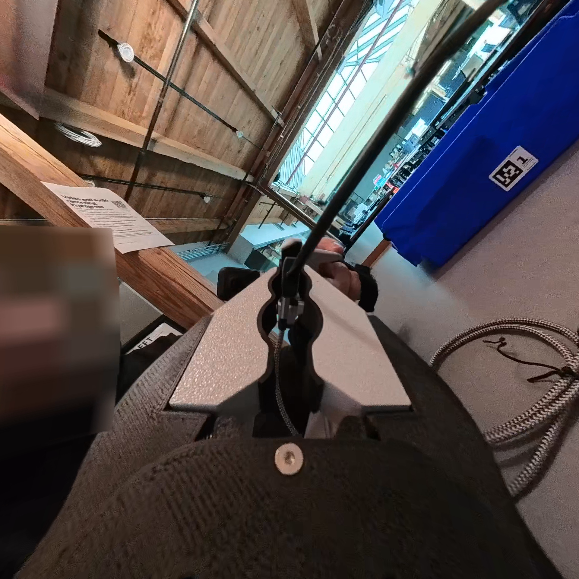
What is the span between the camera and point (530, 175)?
284mm

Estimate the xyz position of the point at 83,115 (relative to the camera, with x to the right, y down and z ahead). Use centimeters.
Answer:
(-171.7, -144.9, 202.1)

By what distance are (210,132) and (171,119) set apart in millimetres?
825

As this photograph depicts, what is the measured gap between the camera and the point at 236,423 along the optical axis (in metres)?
0.059

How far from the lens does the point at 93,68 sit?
82.78 inches

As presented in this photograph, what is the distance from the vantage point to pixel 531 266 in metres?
0.200

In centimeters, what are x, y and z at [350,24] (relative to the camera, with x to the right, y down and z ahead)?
(108.5, -468.0, 429.7)

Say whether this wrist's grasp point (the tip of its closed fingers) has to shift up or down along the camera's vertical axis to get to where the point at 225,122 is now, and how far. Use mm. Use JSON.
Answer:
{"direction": "up", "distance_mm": 2593}

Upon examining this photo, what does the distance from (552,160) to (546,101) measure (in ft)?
0.203

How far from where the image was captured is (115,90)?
2347 millimetres

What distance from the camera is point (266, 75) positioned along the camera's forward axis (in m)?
3.986

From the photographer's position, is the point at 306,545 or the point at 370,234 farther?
the point at 370,234

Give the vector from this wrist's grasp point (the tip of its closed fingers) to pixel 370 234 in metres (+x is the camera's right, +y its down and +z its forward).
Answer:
(0.421, -0.274, 1.115)

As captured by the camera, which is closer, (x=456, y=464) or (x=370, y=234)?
(x=456, y=464)

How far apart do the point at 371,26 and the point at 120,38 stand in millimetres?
5167

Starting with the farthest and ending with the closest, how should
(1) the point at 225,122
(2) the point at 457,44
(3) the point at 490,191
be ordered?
(1) the point at 225,122
(3) the point at 490,191
(2) the point at 457,44

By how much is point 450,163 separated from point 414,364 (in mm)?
318

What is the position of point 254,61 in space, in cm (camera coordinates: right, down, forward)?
(-51.9, -336.7, 358.6)

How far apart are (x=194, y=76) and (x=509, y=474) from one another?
4.054 meters

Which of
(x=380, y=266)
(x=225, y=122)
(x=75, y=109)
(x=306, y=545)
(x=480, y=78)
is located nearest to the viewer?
(x=306, y=545)

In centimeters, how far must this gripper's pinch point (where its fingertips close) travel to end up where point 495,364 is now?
15.6

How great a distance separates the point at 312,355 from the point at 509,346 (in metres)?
0.170

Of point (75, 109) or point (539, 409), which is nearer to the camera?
point (539, 409)

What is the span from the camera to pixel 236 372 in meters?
0.072

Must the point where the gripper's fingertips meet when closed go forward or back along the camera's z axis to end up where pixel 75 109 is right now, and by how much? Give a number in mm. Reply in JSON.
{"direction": "forward", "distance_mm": 1802}

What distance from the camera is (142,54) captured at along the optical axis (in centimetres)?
234.3

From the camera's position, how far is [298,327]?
0.355 meters
